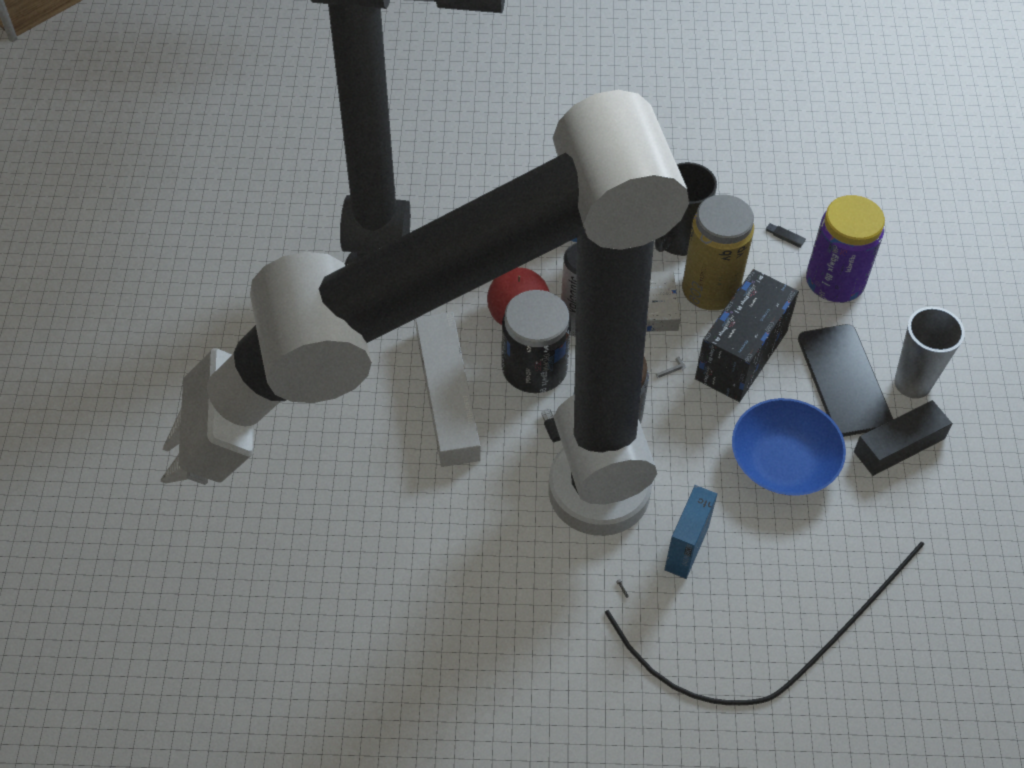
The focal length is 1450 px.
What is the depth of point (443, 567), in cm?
166.2
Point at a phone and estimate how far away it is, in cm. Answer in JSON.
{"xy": [844, 379], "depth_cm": 180.3}
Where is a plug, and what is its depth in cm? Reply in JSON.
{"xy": [550, 425], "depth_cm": 175.5}
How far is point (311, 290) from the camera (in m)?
1.262
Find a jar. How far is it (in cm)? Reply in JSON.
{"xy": [845, 248], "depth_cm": 178.6}
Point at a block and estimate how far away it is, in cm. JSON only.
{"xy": [902, 437], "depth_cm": 172.2}
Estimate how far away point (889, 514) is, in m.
1.707
